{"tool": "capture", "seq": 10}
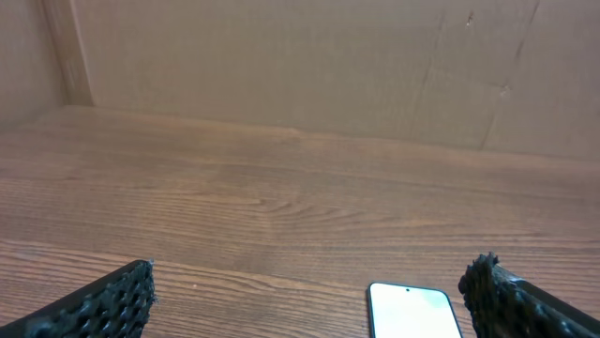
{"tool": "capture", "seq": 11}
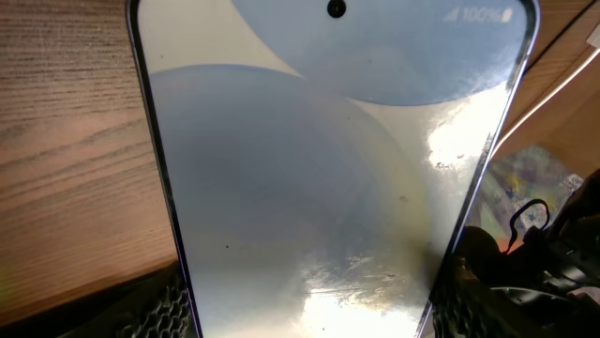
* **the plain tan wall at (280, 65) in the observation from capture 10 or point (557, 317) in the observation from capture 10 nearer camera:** point (557, 317) in the observation from capture 10
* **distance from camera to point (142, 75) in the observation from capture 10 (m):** 0.60
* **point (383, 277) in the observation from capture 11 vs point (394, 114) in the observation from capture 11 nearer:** point (394, 114) in the observation from capture 11
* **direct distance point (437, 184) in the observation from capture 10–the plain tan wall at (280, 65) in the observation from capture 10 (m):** 0.34
